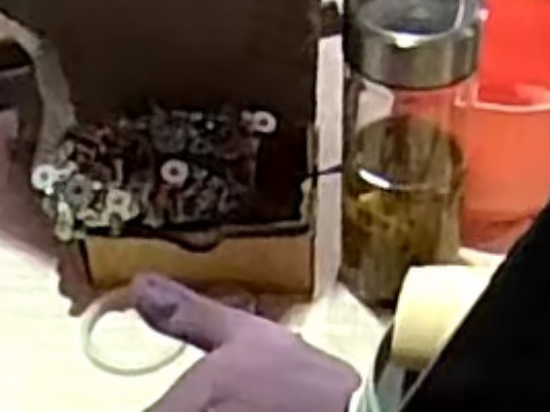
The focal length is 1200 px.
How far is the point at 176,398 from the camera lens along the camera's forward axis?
0.561 meters

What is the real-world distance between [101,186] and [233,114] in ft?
0.318

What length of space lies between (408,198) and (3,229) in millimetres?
270

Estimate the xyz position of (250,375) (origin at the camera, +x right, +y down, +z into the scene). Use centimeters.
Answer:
(-1.2, 8.2, 57.4)

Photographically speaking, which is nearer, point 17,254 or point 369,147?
point 369,147

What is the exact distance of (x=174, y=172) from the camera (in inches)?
27.07

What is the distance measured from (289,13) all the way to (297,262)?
0.148 metres

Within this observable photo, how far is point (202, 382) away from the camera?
56.8cm

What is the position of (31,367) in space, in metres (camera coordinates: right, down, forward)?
(-0.137, 0.092, 0.690)

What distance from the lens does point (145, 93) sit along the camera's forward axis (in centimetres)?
73.4

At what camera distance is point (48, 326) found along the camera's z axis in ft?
2.344

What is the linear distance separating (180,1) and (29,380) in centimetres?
23.4

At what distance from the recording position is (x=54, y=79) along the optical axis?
72.6 centimetres

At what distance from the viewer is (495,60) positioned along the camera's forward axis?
0.820 metres

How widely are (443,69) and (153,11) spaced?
0.624 feet

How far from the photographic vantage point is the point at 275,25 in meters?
0.712

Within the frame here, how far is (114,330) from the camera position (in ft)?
2.327

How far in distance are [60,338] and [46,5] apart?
7.65 inches

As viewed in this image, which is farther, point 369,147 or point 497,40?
point 497,40

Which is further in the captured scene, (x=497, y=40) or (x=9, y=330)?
(x=497, y=40)

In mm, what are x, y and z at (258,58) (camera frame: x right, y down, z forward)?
(-9, -87, 721)
